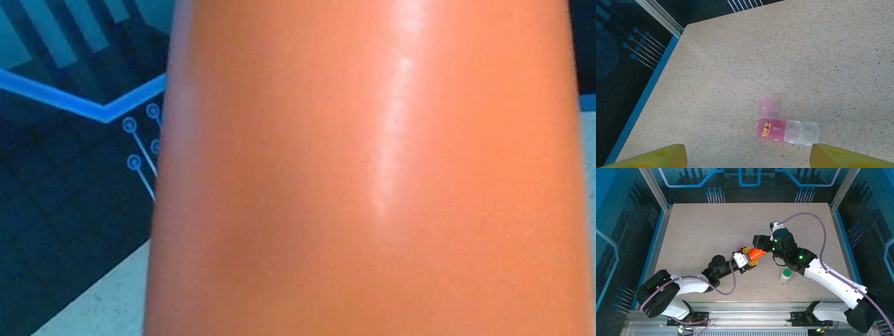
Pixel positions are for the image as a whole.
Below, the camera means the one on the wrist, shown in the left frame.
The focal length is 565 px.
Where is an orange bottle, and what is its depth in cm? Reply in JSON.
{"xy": [367, 227], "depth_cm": 4.9}
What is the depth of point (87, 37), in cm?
60.4
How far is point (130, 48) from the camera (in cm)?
64.4
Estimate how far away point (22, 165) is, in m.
0.55
